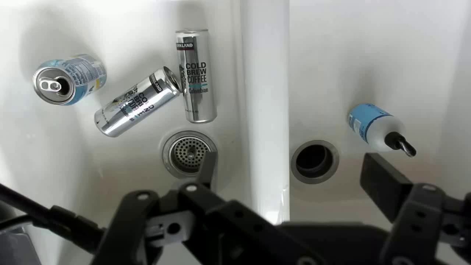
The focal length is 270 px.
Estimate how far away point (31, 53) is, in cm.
50.2
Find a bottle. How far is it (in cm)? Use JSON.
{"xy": [377, 127], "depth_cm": 47.9}
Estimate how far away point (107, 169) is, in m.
0.587
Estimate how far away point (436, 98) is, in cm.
57.7
